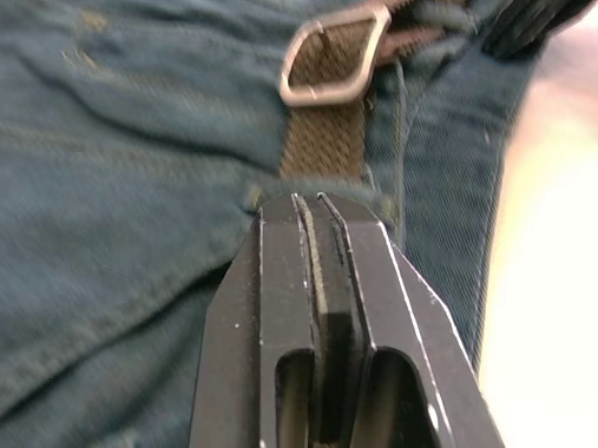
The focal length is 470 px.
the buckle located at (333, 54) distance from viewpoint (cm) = 19.8
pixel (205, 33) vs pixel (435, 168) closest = pixel (435, 168)
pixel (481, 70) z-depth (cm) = 22.4
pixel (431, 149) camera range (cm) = 19.4
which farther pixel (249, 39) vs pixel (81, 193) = pixel (249, 39)
